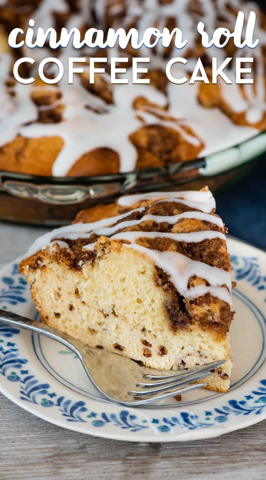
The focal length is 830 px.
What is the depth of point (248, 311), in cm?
48.8
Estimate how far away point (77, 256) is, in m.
0.463
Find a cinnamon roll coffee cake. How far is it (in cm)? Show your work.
Position in the image: (141, 281)
Edges: (30, 249), (230, 306)
Apparent span = sqrt((230 - 30)^2 + (306 - 249)^2) = 208 px
Actual span ≈ 11.5 cm
Distance = focal length * actual span / apparent span = 830 * 11.5 / 208 = 45.9 cm
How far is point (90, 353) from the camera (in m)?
0.454
